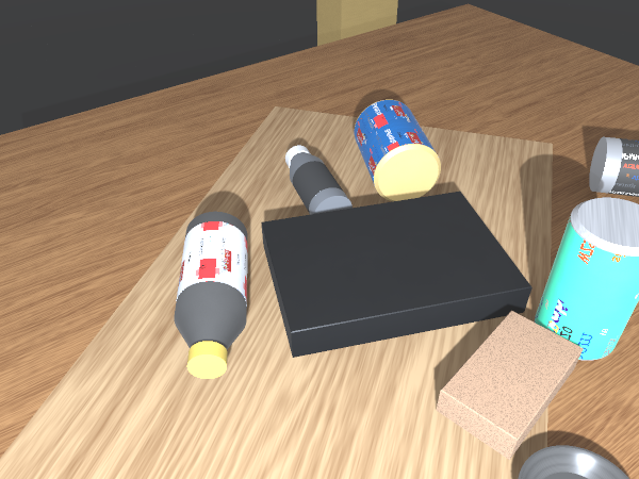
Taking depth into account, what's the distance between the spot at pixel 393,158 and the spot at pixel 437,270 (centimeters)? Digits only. 14.6
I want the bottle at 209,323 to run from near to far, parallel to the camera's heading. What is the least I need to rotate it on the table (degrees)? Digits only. 4
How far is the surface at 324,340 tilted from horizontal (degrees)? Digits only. 90
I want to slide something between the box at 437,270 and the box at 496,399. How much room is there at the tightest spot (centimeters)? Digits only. 1.5
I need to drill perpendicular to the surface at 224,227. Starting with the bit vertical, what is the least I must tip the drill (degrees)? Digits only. 22
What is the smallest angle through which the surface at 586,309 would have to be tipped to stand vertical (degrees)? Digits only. 0
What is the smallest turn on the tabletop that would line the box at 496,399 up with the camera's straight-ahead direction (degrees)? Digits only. 42
